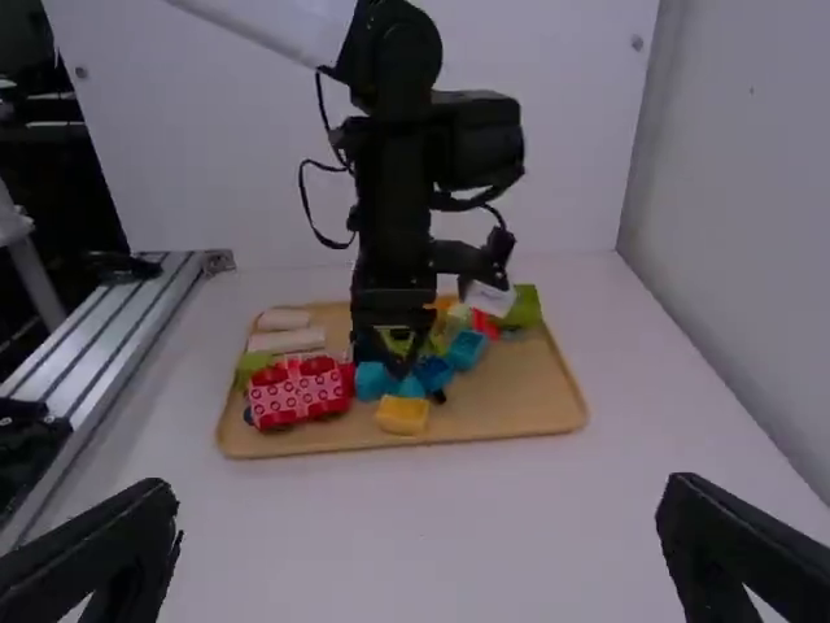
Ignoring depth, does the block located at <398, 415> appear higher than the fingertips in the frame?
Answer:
Yes
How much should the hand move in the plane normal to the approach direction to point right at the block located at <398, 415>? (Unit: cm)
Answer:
Left 2.0 cm, down 23.2 cm
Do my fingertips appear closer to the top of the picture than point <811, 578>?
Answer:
Yes
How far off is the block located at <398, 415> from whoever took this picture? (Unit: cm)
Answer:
Approximately 49.9 cm
